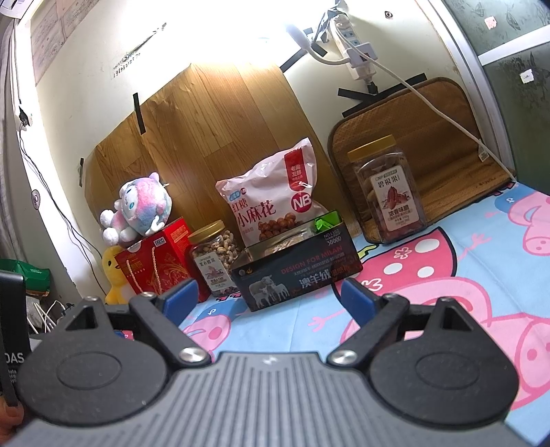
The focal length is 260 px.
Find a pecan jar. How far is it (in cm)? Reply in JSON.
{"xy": [388, 188], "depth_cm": 38.1}
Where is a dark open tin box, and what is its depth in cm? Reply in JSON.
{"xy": [302, 275], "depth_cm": 39.4}
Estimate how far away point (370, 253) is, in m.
0.417
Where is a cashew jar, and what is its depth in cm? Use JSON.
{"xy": [214, 261], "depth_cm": 54.3}
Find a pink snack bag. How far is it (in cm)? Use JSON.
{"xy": [275, 203], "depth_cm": 53.4}
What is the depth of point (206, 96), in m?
0.559
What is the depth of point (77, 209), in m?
0.781
